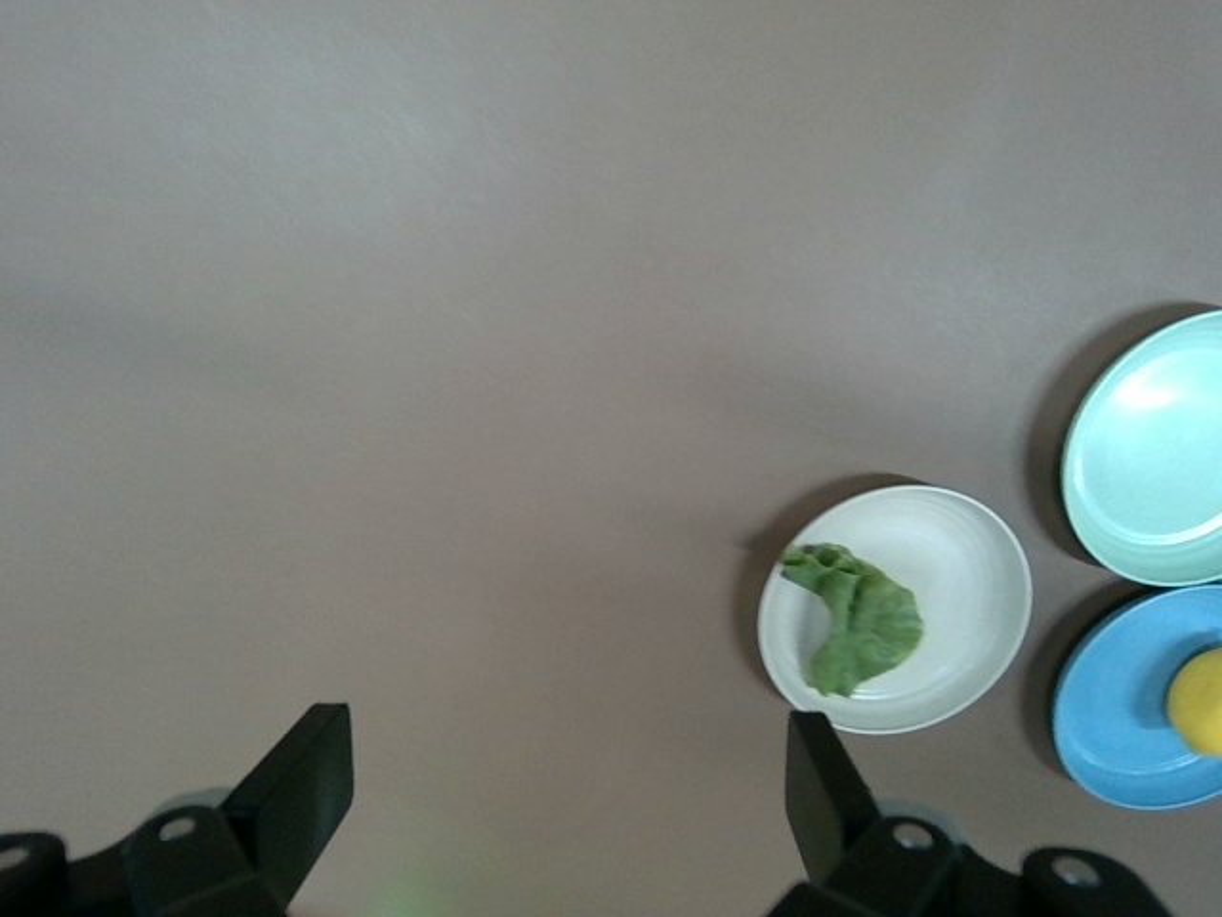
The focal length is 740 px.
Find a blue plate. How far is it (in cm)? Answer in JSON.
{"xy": [1121, 749], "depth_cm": 58.8}
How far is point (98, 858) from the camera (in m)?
0.106
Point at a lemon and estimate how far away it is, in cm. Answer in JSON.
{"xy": [1194, 698], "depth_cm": 54.3}
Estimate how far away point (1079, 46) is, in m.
0.454
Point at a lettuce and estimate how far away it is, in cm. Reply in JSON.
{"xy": [875, 619], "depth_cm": 53.8}
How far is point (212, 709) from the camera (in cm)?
55.9
